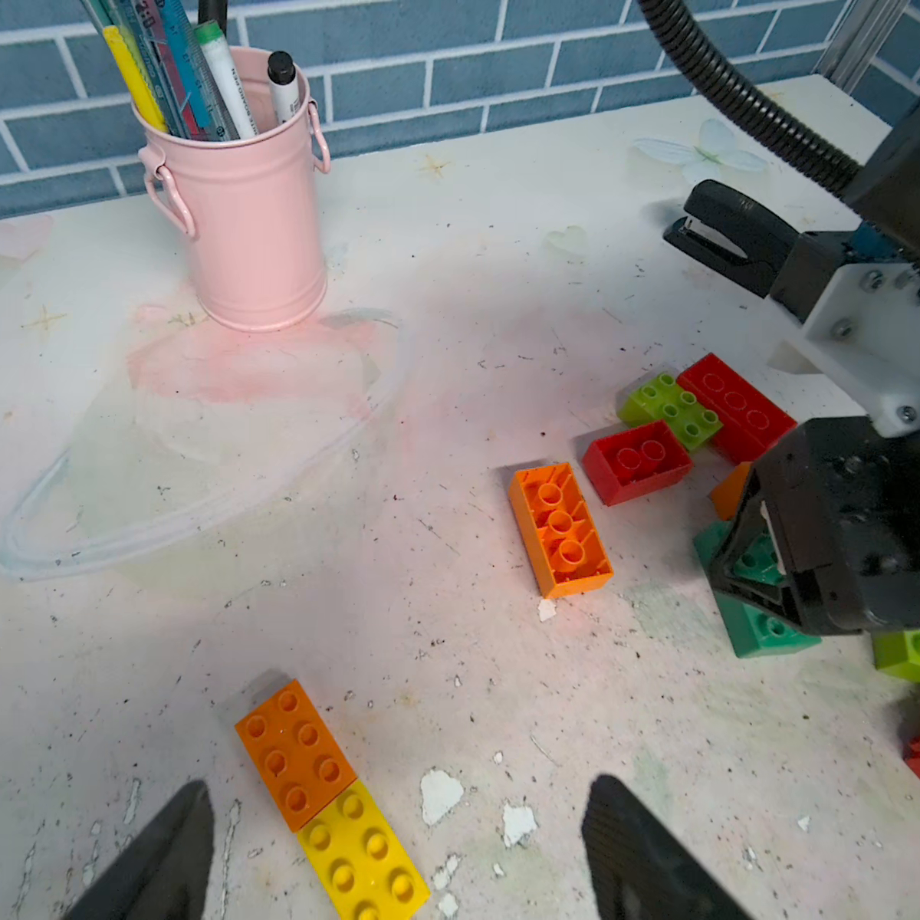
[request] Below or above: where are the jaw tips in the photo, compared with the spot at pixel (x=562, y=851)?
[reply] above
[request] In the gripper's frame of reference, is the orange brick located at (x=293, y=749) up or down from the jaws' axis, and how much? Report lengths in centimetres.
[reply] down by 10.3 centimetres
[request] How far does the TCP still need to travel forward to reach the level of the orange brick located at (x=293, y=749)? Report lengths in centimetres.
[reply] 8.8 centimetres
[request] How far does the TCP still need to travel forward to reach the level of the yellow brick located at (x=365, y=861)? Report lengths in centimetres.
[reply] 5.7 centimetres
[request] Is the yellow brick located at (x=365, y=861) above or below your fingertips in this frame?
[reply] below
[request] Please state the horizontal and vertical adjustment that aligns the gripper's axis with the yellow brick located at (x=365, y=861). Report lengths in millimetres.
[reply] left by 13 millimetres and down by 125 millimetres
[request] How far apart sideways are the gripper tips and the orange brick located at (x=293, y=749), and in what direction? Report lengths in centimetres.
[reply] left by 4.5 centimetres
